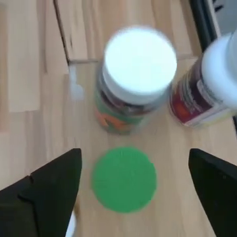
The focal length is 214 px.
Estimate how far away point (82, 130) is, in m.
0.241
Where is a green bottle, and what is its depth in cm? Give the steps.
Pixel: (124, 179)
Opposite edges: (91, 180), (157, 180)
Size in pixels = 157 - 91 = 66 px
Physical size ≈ 4.3 cm
Depth = focal length · physical size / size in pixels = 214 · 4.3 / 66 = 13.9 cm
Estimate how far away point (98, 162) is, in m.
0.142
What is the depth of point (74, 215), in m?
0.203
